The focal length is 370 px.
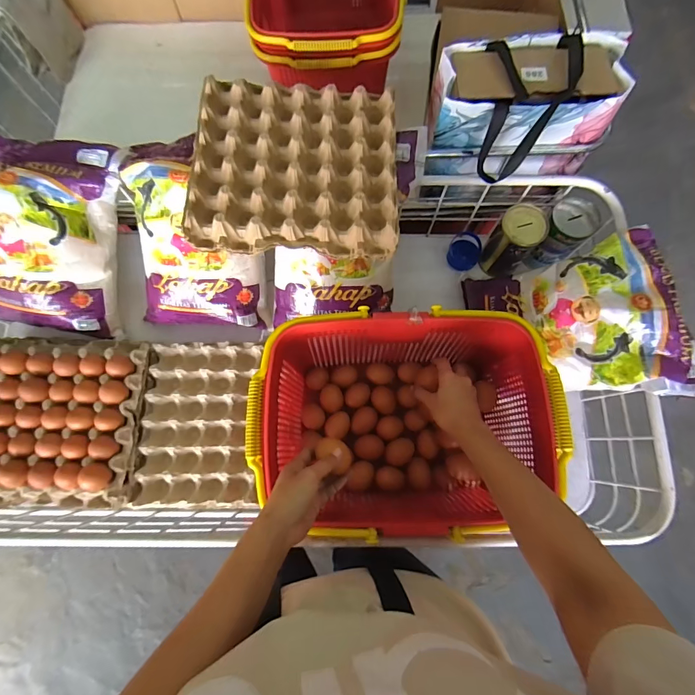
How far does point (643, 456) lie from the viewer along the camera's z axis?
1.985 feet

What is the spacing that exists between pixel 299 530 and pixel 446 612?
18.9cm

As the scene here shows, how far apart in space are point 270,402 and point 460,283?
492 millimetres

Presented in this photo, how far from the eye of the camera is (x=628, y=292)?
59.6 centimetres

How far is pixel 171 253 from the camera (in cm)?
66.4

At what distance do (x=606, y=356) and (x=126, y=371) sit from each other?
842 millimetres

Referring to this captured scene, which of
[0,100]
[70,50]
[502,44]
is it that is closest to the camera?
[502,44]

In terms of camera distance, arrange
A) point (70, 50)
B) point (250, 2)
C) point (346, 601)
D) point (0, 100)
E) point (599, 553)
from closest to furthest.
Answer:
point (599, 553), point (346, 601), point (250, 2), point (0, 100), point (70, 50)

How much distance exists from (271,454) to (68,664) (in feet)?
4.147

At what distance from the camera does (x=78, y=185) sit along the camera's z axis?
0.640 meters

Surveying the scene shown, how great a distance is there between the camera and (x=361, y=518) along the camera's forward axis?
2.027ft

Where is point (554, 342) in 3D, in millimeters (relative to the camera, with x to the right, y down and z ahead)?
(342, -8, 619)

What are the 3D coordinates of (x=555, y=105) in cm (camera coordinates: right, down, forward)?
(32.3, -37.6, 58.1)

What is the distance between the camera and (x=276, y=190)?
598 mm

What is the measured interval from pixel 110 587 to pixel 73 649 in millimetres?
168

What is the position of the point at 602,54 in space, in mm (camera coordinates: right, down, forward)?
(433, -498, 636)

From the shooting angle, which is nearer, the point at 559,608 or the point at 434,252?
the point at 559,608

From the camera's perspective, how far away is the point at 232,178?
1.907ft

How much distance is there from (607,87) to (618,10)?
1590 mm

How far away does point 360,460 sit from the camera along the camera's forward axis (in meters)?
0.666

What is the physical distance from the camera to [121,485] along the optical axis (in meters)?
0.668

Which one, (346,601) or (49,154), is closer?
(346,601)
